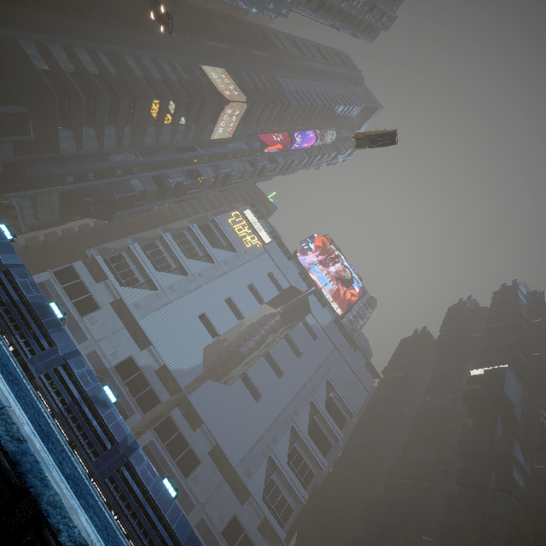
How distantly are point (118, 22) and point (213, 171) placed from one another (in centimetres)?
2486

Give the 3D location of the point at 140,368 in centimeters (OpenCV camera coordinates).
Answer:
(-1866, 1350, 3841)

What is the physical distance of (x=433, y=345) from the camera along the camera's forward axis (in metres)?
75.8

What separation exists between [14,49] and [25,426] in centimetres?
4727

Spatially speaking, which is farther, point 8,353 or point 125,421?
point 125,421

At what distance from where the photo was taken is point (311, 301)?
61.6 m

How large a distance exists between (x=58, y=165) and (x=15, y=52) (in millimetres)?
11970

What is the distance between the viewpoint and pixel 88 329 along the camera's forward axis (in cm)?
3712

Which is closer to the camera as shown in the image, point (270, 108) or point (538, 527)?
point (538, 527)

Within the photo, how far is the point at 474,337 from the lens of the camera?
220 feet

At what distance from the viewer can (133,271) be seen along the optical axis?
4447 centimetres

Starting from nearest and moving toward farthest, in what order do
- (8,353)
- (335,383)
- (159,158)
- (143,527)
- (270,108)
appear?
(8,353)
(143,527)
(159,158)
(335,383)
(270,108)

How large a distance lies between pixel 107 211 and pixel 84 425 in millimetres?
38950

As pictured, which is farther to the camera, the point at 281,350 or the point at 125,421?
the point at 281,350

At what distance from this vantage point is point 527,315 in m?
58.8

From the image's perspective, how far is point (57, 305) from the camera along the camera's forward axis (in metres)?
16.5

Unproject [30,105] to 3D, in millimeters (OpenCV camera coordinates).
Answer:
(-26908, -18585, 30266)

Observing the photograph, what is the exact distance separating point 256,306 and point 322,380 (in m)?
19.6

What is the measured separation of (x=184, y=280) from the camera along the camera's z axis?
4784 centimetres

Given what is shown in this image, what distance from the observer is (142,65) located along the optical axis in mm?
40969

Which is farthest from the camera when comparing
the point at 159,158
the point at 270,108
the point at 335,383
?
the point at 270,108

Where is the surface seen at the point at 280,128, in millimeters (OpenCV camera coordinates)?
(1795, -35787, 67562)

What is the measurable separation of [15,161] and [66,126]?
7.51 metres
